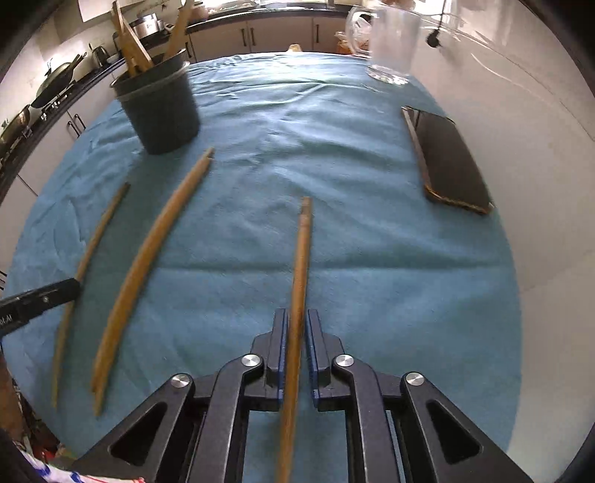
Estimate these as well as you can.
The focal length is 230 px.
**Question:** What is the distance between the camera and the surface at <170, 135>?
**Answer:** 0.187 meters

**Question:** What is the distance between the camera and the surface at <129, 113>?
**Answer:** 0.147 meters

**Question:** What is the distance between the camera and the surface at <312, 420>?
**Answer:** 0.103 meters

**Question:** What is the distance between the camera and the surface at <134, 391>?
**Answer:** 0.107 meters

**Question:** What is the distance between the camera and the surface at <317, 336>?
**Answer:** 0.094 meters

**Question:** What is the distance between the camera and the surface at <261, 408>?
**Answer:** 0.066 meters

